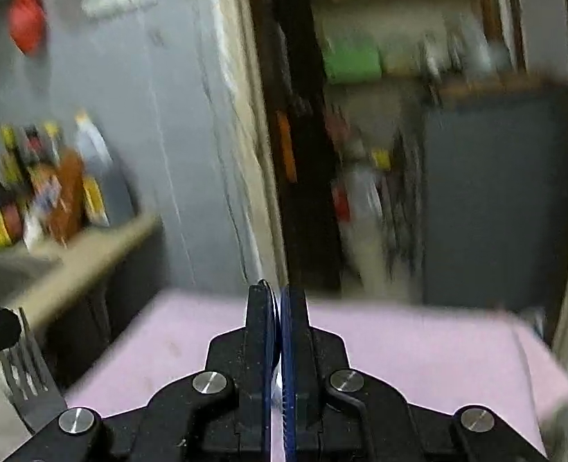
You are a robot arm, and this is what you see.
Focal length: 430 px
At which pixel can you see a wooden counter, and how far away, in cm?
column 98, row 255, 75.3 cm
